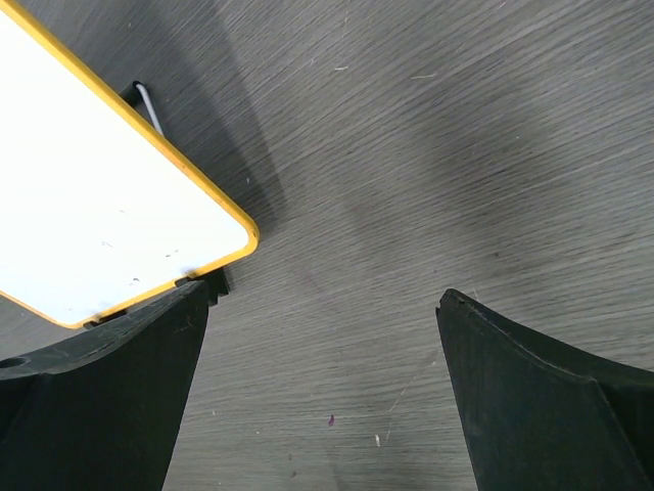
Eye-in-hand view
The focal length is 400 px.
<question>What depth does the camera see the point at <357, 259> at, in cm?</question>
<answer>~24.1 cm.</answer>
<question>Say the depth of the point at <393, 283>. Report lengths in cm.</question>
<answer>~23.3 cm.</answer>
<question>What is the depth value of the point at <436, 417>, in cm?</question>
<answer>~23.9 cm.</answer>
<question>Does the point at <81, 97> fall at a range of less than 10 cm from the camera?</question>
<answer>Nope.</answer>
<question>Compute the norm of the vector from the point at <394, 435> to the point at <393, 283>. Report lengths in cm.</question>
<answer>~10.4 cm.</answer>
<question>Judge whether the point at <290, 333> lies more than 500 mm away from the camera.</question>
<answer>Nope.</answer>
